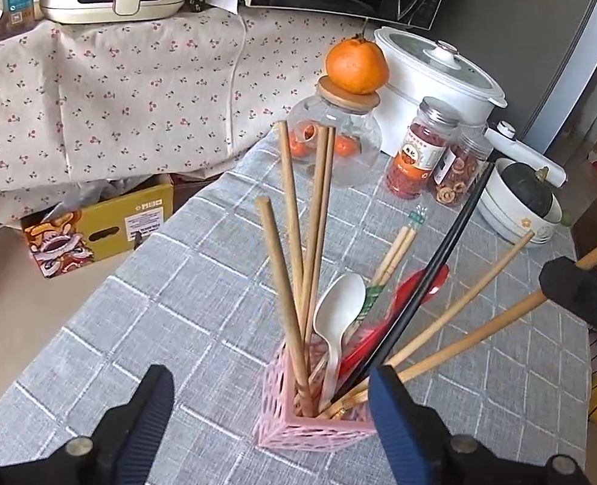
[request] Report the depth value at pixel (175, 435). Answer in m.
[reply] approx. 0.252 meters
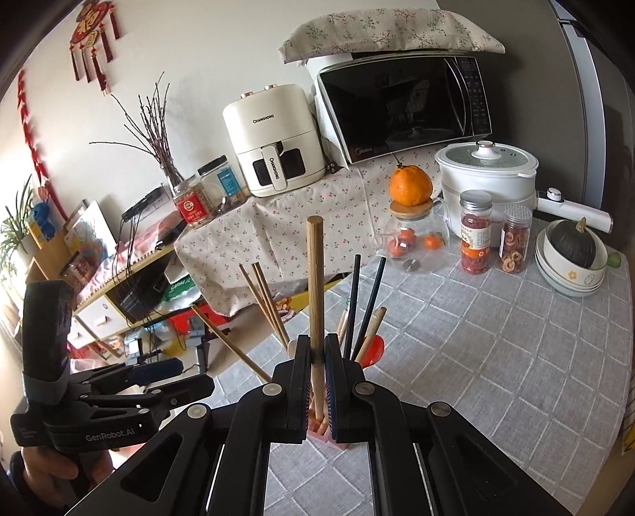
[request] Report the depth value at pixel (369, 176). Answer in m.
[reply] approx. 0.586 meters
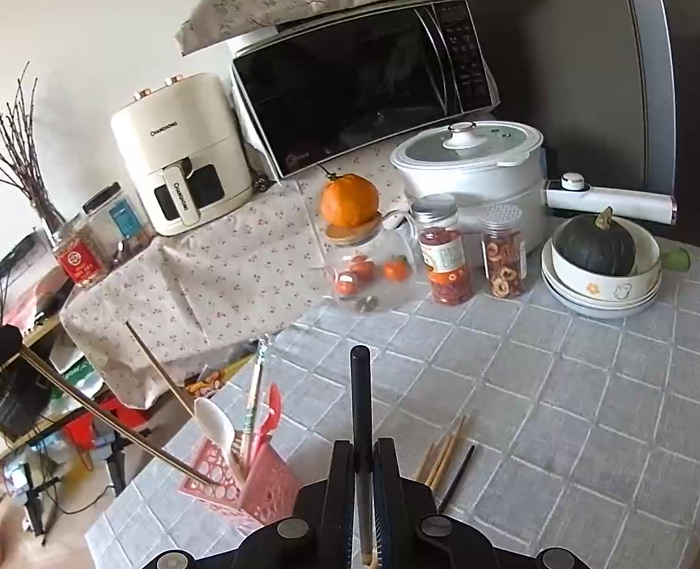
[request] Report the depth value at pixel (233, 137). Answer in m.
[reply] approx. 0.715 meters
